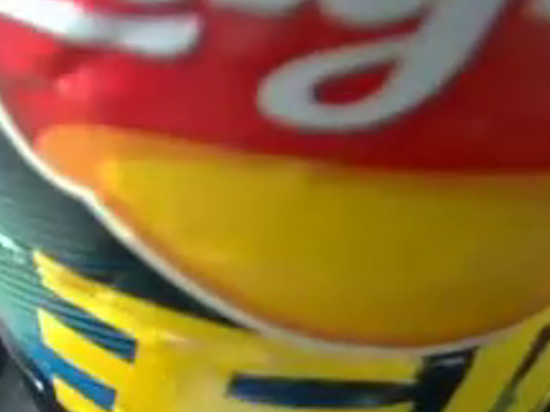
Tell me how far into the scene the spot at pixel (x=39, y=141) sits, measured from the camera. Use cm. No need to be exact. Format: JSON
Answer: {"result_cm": 5}
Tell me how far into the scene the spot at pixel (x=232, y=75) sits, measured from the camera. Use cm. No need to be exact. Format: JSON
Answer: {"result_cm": 4}
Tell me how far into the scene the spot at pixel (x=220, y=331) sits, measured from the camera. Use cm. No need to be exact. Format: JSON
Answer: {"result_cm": 5}
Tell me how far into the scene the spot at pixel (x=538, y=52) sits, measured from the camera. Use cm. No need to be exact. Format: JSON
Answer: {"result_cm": 4}
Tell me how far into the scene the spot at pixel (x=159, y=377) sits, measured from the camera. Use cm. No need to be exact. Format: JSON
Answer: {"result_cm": 6}
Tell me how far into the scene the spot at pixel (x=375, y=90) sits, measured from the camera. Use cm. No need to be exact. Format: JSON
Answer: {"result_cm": 4}
